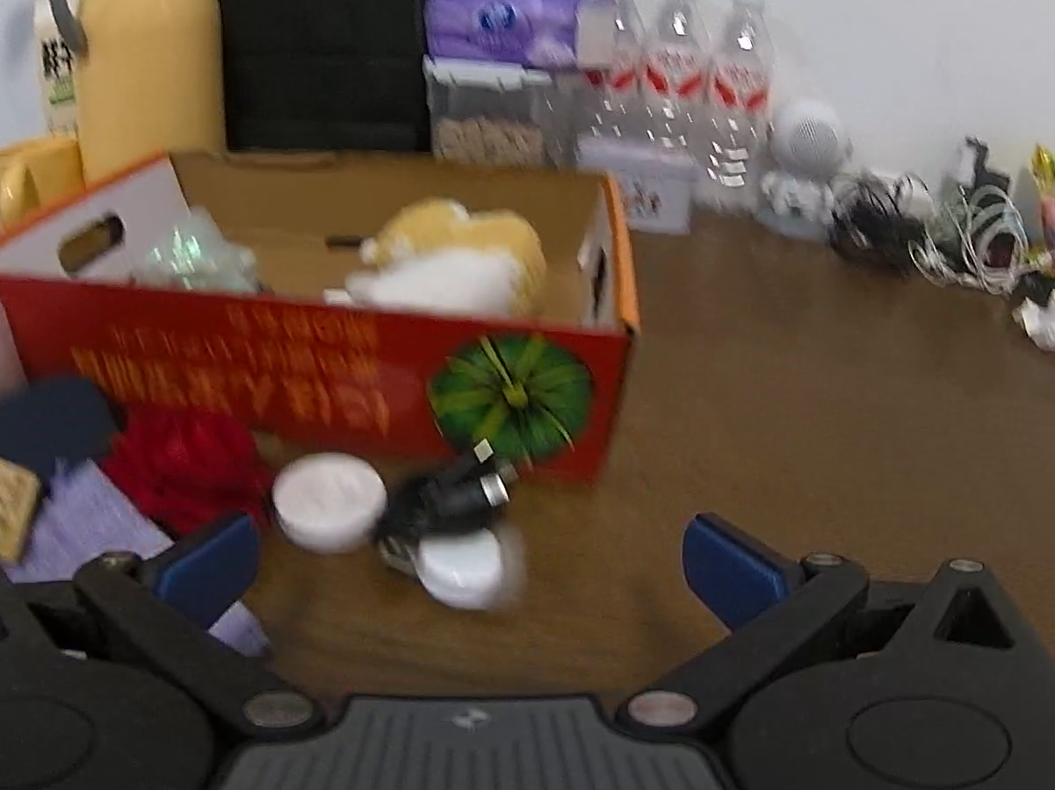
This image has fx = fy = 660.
the white round lid at (328, 499) est. width (centimetres) = 4.1
closer: the orange box at (303, 369) or the red flower at (186, 468) = red flower
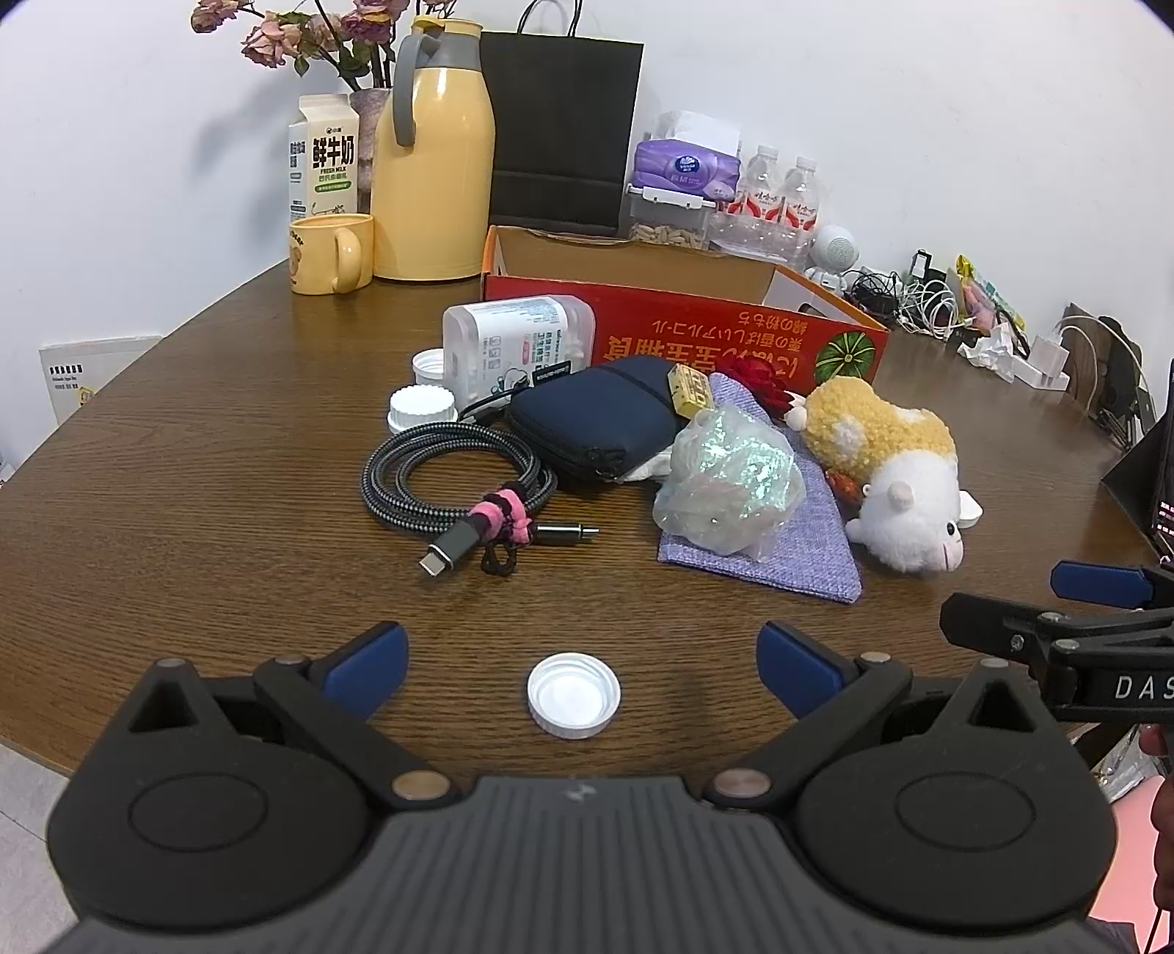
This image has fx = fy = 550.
the white bottle cap at (572, 690) est. width (centimetres) = 3.1
closer: the white bottle cap at (572, 690) or the navy pouch at (596, 422) = white bottle cap
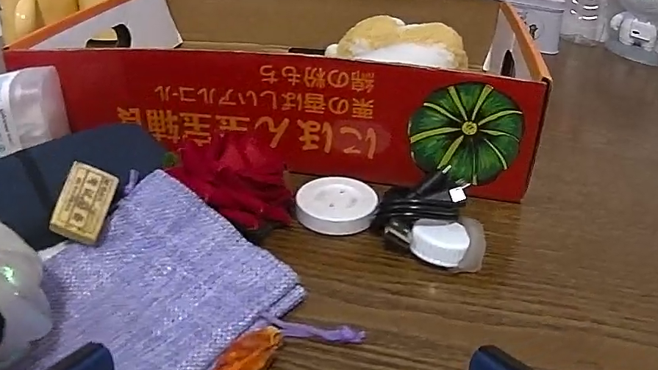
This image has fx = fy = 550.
the small white cap at (330, 204) est. width (centimetres) = 3.9
